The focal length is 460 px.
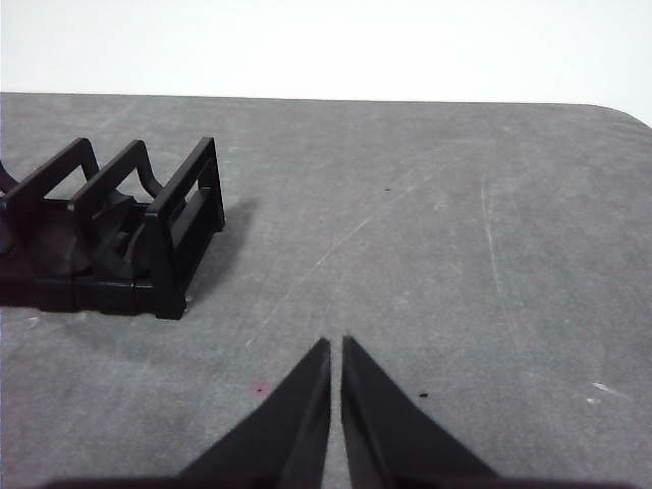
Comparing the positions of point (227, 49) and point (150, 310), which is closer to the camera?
point (150, 310)

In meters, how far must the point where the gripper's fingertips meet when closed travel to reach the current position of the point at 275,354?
0.157

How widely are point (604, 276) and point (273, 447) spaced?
1.114ft

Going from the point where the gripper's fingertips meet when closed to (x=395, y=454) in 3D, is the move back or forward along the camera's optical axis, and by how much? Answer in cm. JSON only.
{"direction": "back", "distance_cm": 5.3}

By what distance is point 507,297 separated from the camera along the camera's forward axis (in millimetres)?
318

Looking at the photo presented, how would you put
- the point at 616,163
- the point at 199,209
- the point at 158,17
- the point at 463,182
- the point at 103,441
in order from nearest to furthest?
the point at 103,441 < the point at 199,209 < the point at 463,182 < the point at 616,163 < the point at 158,17

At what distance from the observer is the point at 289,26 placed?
0.636 meters

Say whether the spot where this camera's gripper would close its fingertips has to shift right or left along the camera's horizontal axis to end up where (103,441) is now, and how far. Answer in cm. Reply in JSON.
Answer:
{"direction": "left", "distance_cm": 11.2}

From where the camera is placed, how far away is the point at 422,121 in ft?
2.030

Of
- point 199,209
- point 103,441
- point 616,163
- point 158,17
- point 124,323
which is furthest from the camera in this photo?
point 158,17

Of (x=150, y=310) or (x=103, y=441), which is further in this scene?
(x=150, y=310)

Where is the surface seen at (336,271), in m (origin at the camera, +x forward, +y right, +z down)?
(0.340, 0.002, 0.021)

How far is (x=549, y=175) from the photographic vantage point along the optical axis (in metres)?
0.484

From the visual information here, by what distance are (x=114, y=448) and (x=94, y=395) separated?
3.8 cm

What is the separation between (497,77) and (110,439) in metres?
0.656

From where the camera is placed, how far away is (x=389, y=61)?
2.163 ft

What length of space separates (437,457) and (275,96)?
674mm

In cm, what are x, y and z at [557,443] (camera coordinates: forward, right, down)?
(22.7, 11.0, 9.9)

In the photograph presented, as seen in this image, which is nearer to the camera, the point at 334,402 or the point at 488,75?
the point at 334,402

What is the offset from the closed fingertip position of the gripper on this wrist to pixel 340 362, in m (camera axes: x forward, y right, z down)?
(0.145, 0.003, 0.040)

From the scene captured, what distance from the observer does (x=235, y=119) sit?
0.604m

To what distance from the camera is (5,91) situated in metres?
0.683

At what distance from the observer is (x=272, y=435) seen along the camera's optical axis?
7.6cm

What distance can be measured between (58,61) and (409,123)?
508 millimetres

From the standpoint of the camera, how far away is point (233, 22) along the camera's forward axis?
0.634 meters

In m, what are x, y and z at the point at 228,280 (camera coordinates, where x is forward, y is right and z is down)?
(0.328, -0.075, 0.027)

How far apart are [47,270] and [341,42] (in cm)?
50.3
